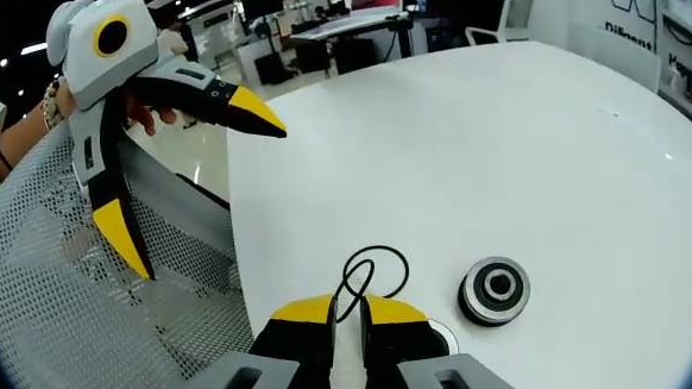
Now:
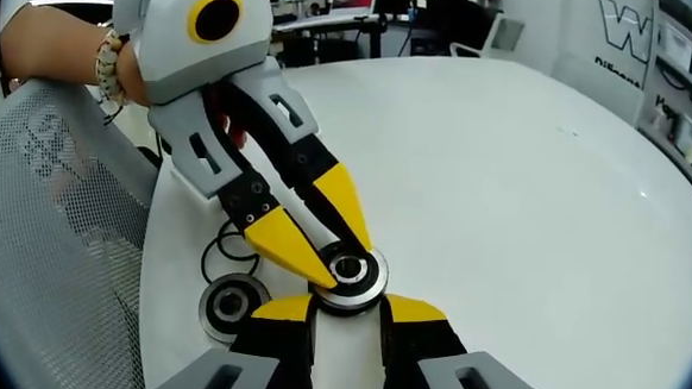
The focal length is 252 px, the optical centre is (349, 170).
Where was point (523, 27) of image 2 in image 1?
[532, 3]
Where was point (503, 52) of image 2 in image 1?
[517, 31]
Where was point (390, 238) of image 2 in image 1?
[513, 246]
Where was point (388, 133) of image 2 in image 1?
[468, 138]
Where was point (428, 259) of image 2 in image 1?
[547, 259]
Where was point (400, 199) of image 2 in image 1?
[507, 206]
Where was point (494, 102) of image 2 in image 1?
[540, 91]
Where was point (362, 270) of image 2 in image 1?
[516, 284]
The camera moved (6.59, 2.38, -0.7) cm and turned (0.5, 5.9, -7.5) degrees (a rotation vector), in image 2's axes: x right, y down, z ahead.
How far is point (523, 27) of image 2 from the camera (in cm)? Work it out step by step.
In image 1: (532, 3)
Lens distortion: too large to triangulate
Estimated depth ≈ 135.3 cm
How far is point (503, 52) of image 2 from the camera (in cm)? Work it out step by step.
In image 1: (517, 31)
Lens distortion: too large to triangulate
Estimated depth ≈ 146.2 cm
